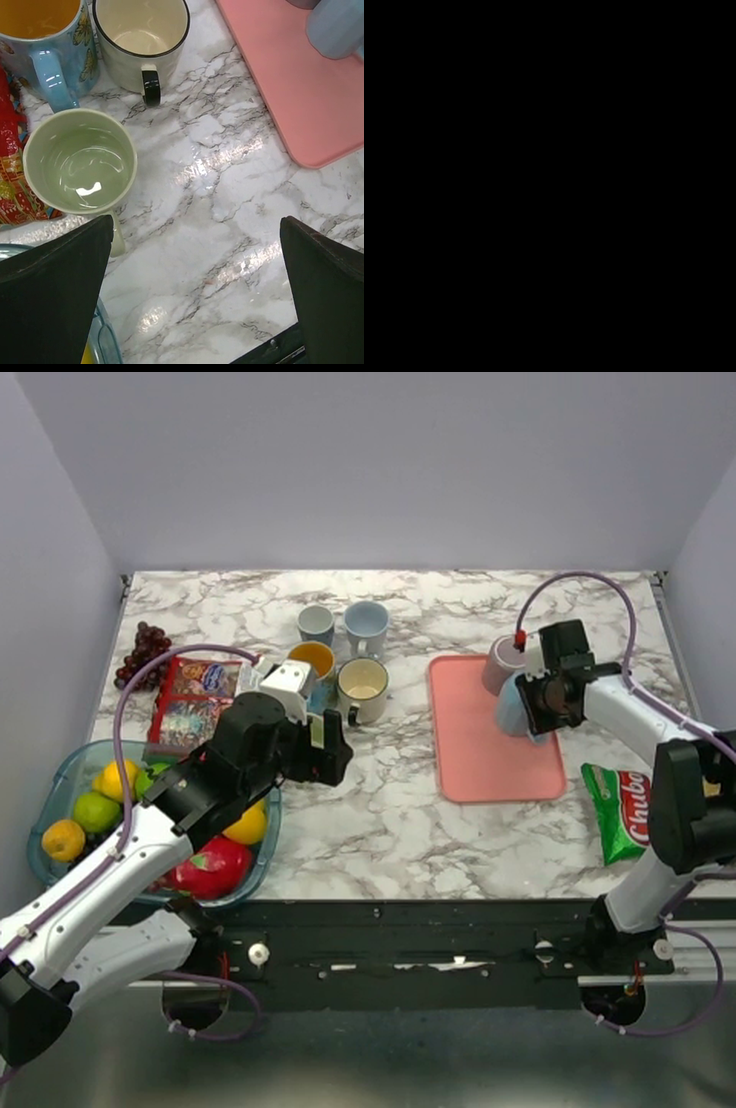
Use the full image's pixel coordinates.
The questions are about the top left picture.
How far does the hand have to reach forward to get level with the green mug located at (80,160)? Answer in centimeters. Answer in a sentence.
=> The fingertips would draw level with the green mug located at (80,160) after a forward move of 14.5 centimeters.
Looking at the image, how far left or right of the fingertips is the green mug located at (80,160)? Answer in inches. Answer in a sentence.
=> The sideways correction needed to align the end effector with the green mug located at (80,160) is 5.2 inches to the left.
